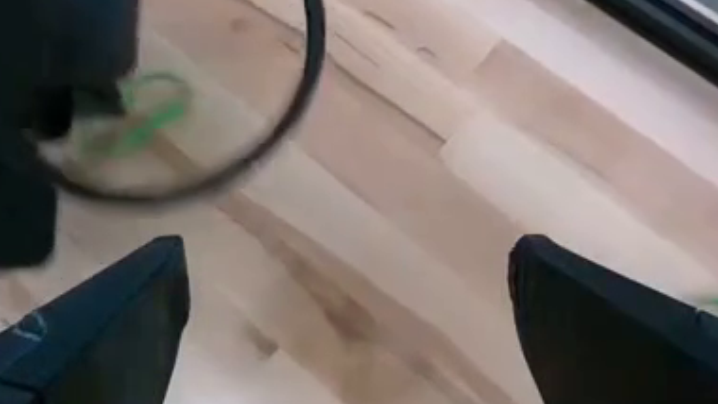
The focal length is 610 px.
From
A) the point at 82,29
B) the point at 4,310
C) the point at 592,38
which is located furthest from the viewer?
the point at 592,38

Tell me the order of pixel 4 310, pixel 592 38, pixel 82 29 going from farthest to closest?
1. pixel 592 38
2. pixel 4 310
3. pixel 82 29

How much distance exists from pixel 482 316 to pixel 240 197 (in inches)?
5.65

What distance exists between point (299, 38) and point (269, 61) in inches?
0.92

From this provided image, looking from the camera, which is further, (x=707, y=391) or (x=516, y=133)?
(x=516, y=133)

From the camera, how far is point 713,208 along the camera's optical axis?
351 mm

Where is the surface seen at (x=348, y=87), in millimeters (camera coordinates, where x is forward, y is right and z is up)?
(357, -7, 67)

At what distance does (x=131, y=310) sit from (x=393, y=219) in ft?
0.878

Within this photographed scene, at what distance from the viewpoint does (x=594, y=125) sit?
0.359m

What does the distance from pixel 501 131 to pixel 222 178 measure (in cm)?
16.0

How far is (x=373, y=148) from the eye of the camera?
34.9cm

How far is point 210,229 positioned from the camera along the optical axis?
33.3 centimetres

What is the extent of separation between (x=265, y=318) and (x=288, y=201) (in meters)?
0.064

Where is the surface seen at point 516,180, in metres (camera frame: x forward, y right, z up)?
(0.349, 0.086, 0.013)

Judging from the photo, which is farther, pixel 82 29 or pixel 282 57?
pixel 282 57

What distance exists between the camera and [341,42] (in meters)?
0.364

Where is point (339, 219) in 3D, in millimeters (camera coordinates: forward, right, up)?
(338, -12, -9)

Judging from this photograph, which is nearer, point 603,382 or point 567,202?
point 603,382

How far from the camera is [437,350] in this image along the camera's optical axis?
325 mm

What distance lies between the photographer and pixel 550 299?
9.5cm

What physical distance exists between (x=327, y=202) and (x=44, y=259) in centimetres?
15.1

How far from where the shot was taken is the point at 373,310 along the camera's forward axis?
32.7cm

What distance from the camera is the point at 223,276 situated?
32.7 cm
